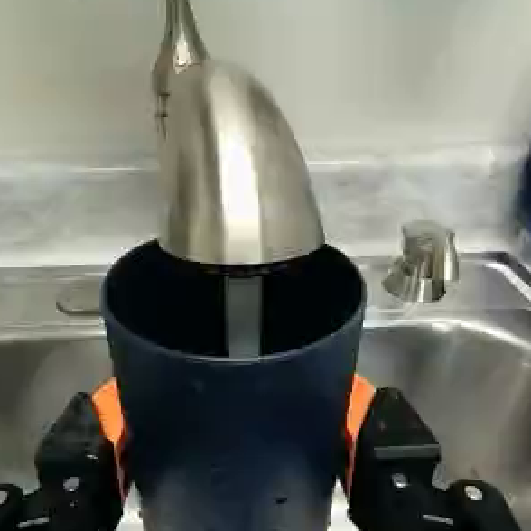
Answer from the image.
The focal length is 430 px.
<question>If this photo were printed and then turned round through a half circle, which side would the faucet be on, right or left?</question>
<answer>left</answer>
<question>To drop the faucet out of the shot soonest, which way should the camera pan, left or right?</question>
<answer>left</answer>
